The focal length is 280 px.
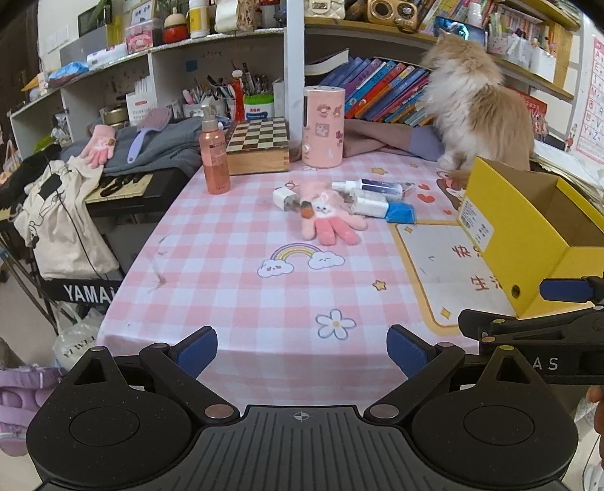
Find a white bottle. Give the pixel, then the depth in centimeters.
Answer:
(368, 206), 40.6 centimeters

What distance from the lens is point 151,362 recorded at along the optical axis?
0.079 metres

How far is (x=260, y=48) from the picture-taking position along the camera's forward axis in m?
0.733

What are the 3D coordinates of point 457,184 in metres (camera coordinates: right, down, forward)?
(0.340, -0.169, 0.539)

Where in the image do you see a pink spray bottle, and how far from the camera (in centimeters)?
(214, 155), 42.8 centimeters

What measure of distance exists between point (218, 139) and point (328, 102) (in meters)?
0.217

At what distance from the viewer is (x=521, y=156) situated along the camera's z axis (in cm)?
46.3

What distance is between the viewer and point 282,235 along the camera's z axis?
1.270ft

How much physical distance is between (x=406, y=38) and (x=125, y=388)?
2.709 feet

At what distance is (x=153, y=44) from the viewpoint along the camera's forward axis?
546 mm

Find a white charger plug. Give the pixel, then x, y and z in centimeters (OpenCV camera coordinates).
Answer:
(284, 198), at (-2.8, -9.4, 41.8)

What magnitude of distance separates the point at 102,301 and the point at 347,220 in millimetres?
945

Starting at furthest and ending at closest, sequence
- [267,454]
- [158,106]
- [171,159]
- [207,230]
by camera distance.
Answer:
[158,106] > [171,159] > [207,230] > [267,454]

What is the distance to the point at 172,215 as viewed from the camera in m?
0.432

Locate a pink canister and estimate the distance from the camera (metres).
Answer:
(324, 127), 0.499 metres

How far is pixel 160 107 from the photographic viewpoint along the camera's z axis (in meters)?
0.631

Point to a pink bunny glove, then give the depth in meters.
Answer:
(328,223), 0.393 meters

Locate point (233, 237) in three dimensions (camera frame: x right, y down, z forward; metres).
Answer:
(-0.098, -0.033, 0.386)

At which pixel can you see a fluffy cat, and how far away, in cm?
(479, 110), 44.9 cm

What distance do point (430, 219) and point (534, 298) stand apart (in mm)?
221

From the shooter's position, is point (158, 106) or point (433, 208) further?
point (158, 106)

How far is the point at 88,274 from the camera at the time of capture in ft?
1.820

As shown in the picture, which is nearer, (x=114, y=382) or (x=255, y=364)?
(x=114, y=382)
